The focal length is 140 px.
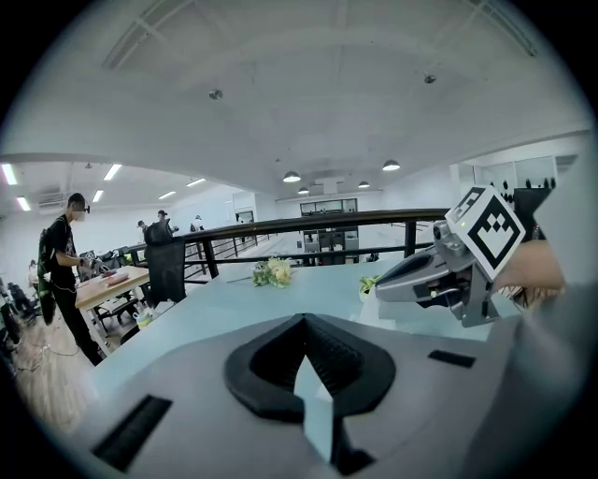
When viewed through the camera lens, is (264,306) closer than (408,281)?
No

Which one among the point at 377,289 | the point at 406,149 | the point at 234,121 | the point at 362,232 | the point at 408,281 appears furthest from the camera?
the point at 362,232

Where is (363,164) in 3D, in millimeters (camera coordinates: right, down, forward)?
(2539, -3207, 5102)

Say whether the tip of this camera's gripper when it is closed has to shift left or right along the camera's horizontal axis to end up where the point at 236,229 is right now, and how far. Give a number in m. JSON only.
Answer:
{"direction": "left", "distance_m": 0.419}

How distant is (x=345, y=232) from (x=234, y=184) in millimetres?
5550

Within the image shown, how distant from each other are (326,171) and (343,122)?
3.07m

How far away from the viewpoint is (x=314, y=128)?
310.7cm

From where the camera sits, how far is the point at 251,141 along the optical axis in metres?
3.38

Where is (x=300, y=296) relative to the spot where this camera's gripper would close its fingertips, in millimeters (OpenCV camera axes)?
(-11, 136, 365)

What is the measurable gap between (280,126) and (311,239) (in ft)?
16.93

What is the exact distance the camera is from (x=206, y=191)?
4.62m

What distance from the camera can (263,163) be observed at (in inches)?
179.62

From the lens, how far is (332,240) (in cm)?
712.0

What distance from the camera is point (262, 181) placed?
4892 millimetres

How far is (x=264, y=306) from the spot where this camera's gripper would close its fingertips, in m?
0.38

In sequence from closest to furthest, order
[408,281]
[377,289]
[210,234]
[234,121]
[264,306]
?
1. [408,281]
2. [377,289]
3. [264,306]
4. [210,234]
5. [234,121]

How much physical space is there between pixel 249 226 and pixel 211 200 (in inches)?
201.51

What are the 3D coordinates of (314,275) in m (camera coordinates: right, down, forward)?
(0.060, 0.153, 0.632)

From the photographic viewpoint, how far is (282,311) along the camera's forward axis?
401 mm

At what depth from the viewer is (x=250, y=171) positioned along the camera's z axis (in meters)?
4.02

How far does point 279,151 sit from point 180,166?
121.67 inches

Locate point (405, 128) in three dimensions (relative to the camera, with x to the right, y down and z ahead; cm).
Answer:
(279.6, -306.1, 266.2)

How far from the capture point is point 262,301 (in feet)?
1.50

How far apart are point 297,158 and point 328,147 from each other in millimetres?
1195

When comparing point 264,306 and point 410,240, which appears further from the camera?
point 410,240

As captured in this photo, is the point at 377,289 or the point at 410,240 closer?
the point at 377,289

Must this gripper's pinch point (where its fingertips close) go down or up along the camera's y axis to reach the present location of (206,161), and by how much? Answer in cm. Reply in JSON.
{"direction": "up", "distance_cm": 174.1}
